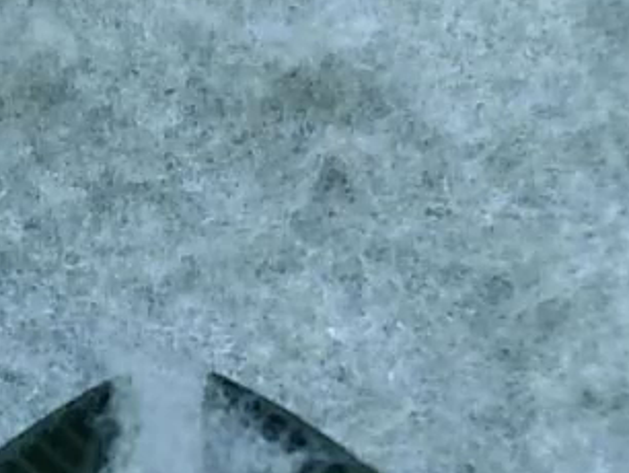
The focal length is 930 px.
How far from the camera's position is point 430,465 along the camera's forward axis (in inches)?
5.33

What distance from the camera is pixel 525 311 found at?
0.14 m

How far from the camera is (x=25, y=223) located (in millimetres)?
133

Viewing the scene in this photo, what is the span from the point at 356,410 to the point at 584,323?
0.04 m

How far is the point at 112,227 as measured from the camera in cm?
13.4

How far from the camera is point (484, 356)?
0.14m

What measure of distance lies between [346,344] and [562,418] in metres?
0.03

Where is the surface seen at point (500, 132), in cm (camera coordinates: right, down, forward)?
(2.7, -1.5, 14.2)

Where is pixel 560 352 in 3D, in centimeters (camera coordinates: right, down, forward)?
(3.5, 1.7, 13.9)

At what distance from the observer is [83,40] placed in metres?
0.14

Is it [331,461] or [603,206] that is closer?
[331,461]

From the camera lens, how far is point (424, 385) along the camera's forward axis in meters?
0.14

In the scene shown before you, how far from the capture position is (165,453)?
0.423ft

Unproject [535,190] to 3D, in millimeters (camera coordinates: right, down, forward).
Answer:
(32, -7, 141)

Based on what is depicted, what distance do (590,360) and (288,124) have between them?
0.06 m

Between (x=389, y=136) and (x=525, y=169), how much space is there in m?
0.02

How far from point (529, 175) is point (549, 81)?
0.01 meters

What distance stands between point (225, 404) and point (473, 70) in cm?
6.1

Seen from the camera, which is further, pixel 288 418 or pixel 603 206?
pixel 603 206

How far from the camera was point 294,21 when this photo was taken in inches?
5.53
